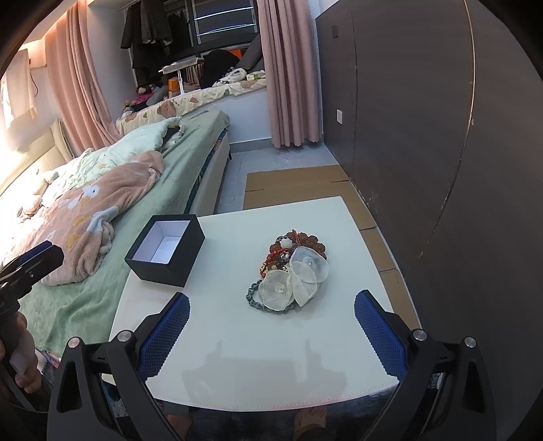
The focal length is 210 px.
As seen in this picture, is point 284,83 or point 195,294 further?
point 284,83

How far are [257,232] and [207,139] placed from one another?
87.1cm

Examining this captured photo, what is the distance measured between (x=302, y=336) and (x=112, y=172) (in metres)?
0.751

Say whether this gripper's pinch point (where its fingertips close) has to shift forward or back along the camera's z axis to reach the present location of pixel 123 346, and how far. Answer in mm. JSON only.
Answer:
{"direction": "back", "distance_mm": 74}

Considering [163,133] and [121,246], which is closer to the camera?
[121,246]

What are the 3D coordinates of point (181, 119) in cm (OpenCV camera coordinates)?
(-56.4, -70.5, 107.7)

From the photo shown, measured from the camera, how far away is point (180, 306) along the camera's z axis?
0.095 m

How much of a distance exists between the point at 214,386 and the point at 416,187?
0.786m

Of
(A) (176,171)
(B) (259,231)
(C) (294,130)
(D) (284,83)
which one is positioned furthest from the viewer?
(C) (294,130)

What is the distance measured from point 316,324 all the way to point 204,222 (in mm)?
307

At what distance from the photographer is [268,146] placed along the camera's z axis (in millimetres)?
1807

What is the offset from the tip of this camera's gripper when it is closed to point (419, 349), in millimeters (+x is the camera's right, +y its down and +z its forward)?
(53, 7, -76)

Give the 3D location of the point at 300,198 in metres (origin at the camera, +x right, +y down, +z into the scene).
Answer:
(0.167, -0.197, 1.197)

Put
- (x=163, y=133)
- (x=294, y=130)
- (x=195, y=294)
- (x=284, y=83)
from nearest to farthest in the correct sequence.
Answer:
(x=195, y=294)
(x=163, y=133)
(x=284, y=83)
(x=294, y=130)

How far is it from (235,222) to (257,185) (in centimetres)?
99.4

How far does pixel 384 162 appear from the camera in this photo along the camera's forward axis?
2.608 ft

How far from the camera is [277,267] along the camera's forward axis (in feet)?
0.965

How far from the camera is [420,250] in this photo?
607 millimetres

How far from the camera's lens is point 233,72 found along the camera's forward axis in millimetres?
1487

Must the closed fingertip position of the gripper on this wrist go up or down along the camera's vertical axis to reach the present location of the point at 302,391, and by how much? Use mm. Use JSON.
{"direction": "down", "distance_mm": 147}

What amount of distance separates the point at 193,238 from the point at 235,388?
254mm

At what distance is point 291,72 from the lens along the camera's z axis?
1.209 metres

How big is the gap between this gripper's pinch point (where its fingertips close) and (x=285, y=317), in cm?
15.6

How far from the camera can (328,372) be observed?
0.200 metres

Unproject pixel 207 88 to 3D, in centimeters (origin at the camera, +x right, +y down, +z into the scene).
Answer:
(-55.5, -125.9, 144.3)

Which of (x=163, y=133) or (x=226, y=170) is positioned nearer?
(x=163, y=133)

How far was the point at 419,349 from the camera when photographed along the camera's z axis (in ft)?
0.174
